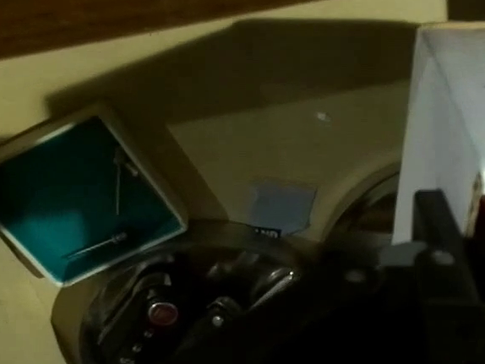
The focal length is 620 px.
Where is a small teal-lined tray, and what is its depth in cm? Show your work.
Location: (56, 197)
Edge pixels: (31, 128), (112, 265)
Apparent size = sqrt((112 - 31)^2 + (265 - 128)^2) = 159 px
Real size: about 7.5 cm
Depth = focal length * real size / apparent size = 620 * 7.5 / 159 = 29.2 cm
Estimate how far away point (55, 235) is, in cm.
29.2
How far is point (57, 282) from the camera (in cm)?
29.8
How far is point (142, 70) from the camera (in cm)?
26.6
